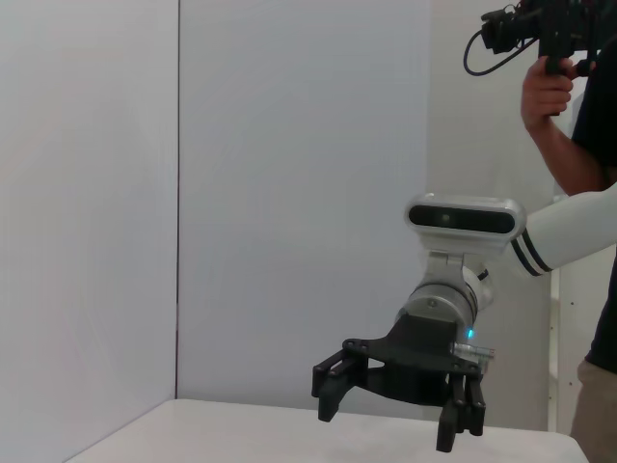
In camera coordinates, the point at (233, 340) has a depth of 91.4 cm.
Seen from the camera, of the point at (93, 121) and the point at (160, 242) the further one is the point at (160, 242).
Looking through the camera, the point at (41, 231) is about 63.4 cm away.
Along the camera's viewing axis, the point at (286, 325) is 89.9 cm out.
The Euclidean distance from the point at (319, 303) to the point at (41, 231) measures 41.2 cm.
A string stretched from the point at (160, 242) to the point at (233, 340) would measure 19.1 cm.
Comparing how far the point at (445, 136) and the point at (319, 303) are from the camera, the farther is the point at (445, 136).
